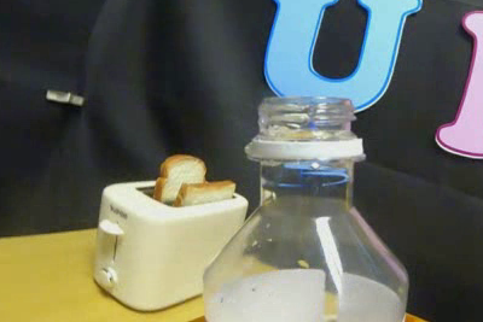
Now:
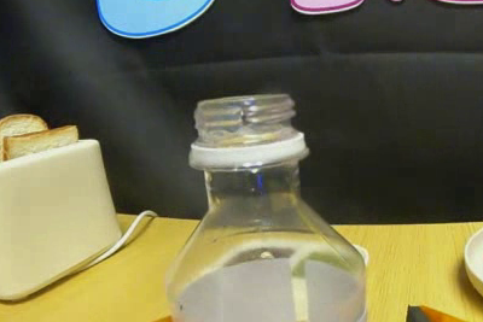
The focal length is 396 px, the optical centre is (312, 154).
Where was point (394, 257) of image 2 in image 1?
out of view
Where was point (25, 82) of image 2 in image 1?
[169, 86]
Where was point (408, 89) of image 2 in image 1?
out of view
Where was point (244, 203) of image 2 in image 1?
moved
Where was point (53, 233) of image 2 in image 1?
[182, 268]
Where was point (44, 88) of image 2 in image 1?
[182, 107]
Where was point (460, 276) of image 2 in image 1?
out of view
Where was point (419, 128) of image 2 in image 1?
out of view
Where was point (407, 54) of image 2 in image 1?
out of view
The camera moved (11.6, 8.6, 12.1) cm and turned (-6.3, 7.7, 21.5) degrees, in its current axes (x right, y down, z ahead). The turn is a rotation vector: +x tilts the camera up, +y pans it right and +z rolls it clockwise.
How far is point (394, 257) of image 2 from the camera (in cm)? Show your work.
In image 1: out of view, so can't triangulate
Estimated depth ≈ 37.1 cm
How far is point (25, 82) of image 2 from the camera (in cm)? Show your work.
In image 1: (169, 86)
Lens distortion: too large to triangulate
Estimated depth ≈ 70.3 cm
